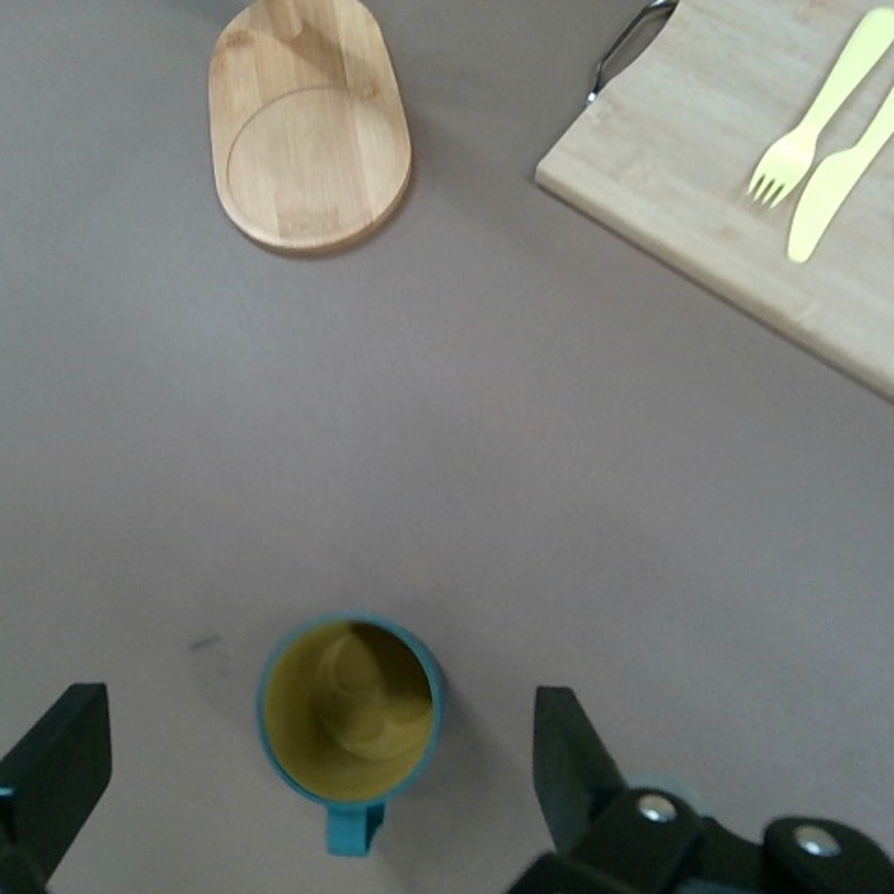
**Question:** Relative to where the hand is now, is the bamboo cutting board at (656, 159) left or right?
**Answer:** Right.

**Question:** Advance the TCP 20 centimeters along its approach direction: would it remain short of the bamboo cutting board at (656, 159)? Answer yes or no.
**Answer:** Yes.

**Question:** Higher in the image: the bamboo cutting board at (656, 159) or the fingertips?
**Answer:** In the image, the bamboo cutting board at (656, 159) appears higher than the fingertips.

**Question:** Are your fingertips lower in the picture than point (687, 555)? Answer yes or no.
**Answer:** Yes.

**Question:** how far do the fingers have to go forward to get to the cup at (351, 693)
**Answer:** Looks like 24.1 centimeters.

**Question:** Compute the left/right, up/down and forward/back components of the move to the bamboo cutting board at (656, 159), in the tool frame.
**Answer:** It's 19.1 centimeters right, 22.1 centimeters up and 30.6 centimeters forward.

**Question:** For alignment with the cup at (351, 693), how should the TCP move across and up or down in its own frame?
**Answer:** Aligning the claw with the cup at (351, 693) in the gripper frame takes 0.1 centimeters right and 9.6 centimeters down.

